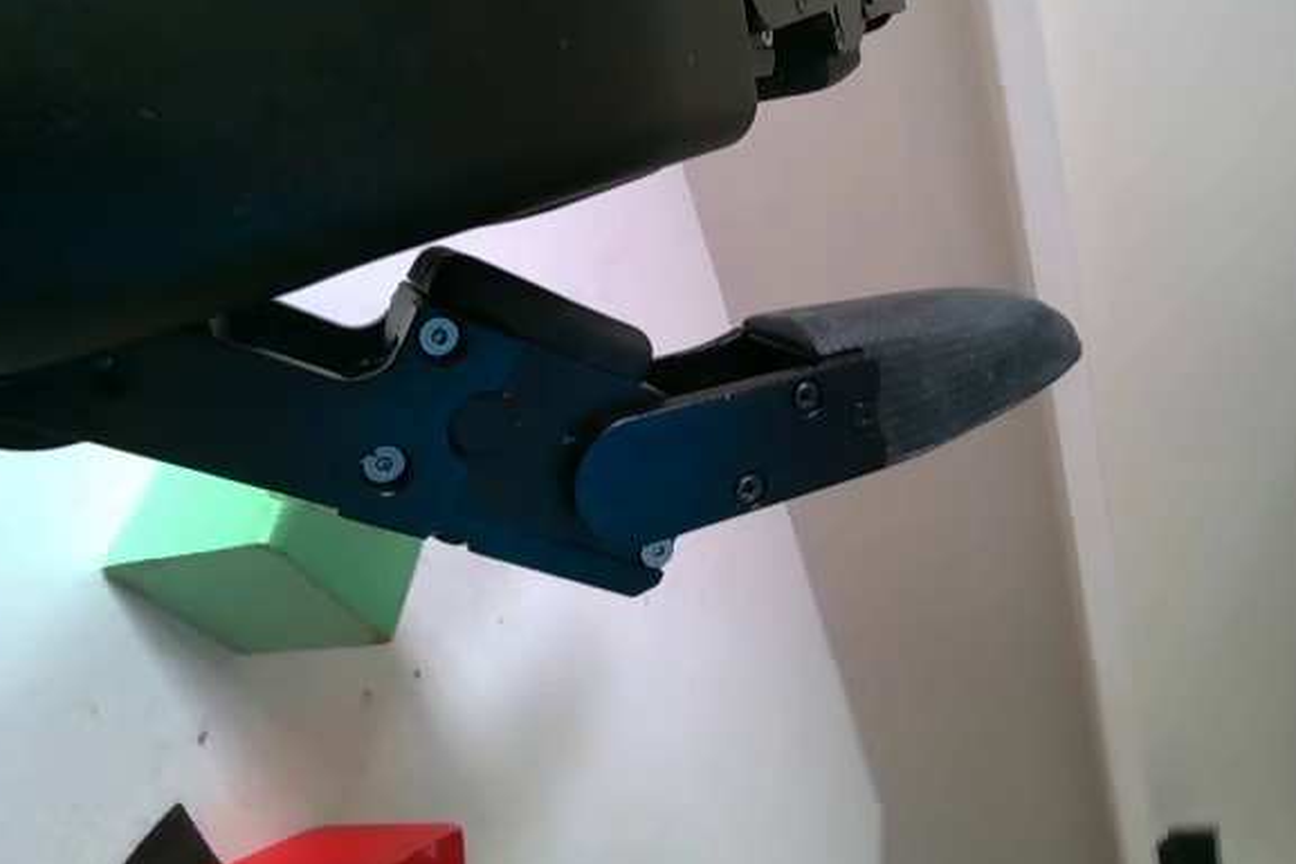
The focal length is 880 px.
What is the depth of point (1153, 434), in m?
0.632
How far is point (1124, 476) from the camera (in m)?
0.647
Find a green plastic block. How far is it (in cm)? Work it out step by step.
Location: (261, 571)
Edge pixels: (123, 529), (397, 616)
Size in pixels = √((397 - 123)² + (616 - 529)²) = 287 px
Physical size ≈ 6.0 cm
Depth = focal length × physical size / size in pixels = 880 × 6.0 / 287 = 18.4 cm
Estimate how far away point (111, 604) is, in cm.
18.1
